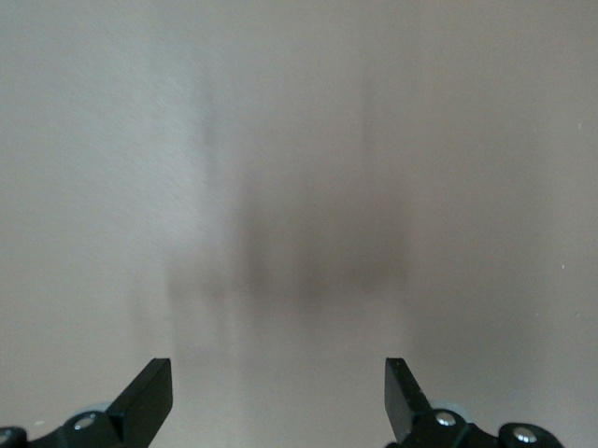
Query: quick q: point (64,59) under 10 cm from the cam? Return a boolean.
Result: False
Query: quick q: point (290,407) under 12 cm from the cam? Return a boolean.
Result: False
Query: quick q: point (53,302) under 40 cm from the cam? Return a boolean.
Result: True
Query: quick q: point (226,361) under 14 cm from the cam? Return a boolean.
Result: False
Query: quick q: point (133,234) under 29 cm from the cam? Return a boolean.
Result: True
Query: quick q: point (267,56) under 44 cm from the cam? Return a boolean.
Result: True
